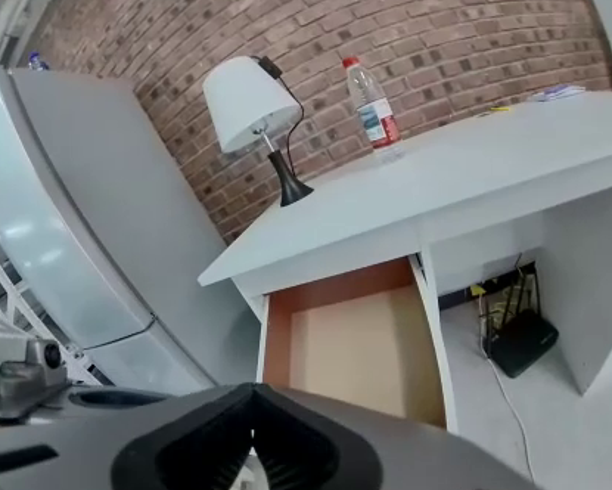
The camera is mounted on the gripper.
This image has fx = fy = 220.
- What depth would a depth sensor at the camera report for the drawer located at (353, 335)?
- 422 mm
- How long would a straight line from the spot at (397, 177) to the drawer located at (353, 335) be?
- 294 mm
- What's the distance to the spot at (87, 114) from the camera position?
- 421 mm
